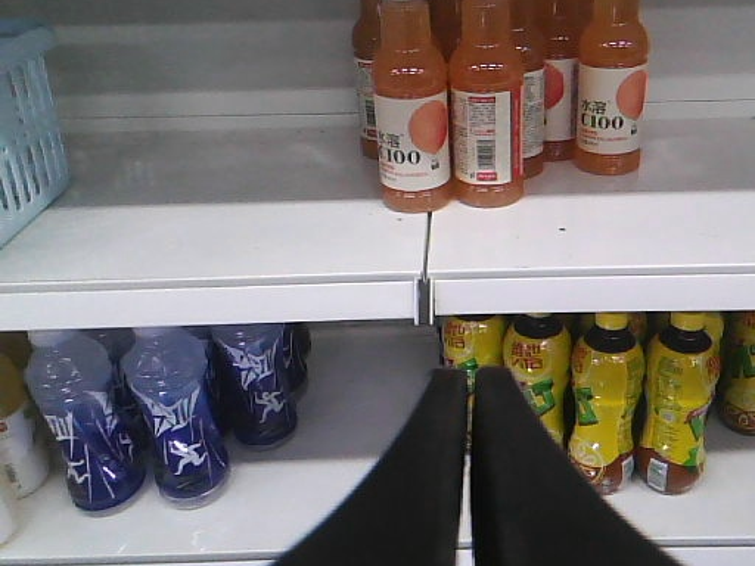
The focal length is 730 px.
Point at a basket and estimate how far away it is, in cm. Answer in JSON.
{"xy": [34, 167], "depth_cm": 63.7}
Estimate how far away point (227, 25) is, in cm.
80.3
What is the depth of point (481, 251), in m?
0.576
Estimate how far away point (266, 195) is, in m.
0.684
